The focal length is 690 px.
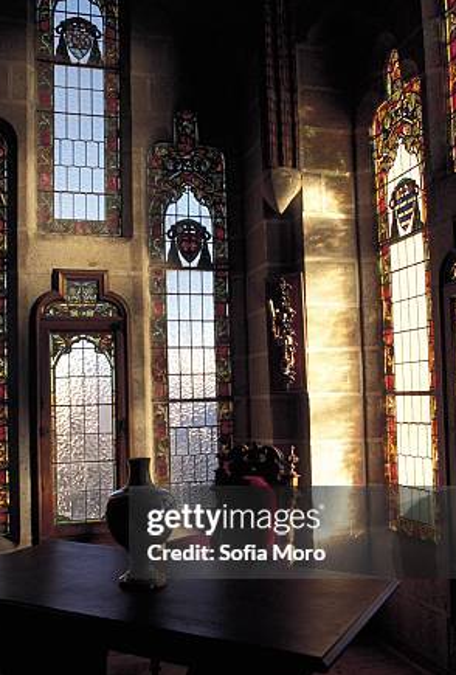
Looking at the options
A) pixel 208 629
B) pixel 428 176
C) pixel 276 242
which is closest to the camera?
pixel 208 629

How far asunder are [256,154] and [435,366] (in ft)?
8.30

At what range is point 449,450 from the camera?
15.3ft

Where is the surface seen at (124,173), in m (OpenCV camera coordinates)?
(-0.92, -1.47, 6.20)

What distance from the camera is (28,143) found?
5.92m

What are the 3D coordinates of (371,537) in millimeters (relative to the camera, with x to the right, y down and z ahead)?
(1171, 1635, 5597)

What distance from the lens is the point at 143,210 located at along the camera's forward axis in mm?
6201

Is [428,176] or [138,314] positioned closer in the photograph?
[428,176]

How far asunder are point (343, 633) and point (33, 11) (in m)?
5.74

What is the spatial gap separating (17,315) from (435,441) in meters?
3.47

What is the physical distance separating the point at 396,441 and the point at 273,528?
1676 mm

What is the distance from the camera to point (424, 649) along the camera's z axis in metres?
4.82

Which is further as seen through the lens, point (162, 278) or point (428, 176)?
point (162, 278)

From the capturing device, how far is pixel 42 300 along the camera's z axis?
5765 millimetres

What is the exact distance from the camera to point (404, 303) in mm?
5456

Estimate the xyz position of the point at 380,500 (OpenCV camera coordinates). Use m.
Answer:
(1.24, 1.33, 5.60)

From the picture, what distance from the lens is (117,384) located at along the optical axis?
5969 millimetres

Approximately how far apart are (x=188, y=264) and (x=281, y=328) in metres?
1.20

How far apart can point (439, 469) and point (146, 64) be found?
4.31 meters

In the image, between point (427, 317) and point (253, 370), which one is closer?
point (427, 317)

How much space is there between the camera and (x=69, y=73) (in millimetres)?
6201

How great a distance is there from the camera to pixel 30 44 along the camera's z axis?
19.7 feet

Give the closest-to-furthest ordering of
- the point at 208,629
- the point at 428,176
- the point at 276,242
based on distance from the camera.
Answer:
the point at 208,629
the point at 428,176
the point at 276,242
